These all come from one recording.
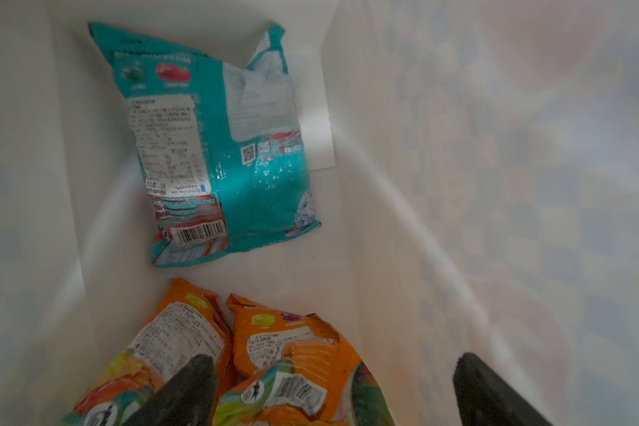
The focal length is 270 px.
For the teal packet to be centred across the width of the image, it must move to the right.
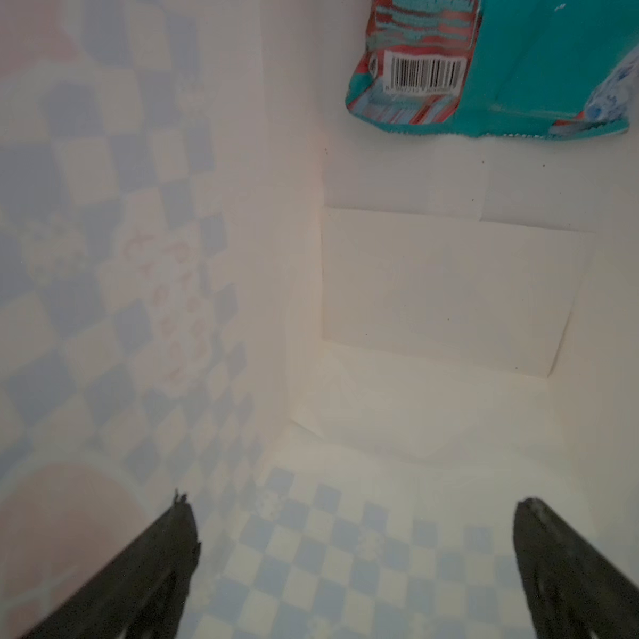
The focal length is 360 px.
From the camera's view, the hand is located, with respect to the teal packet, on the left.
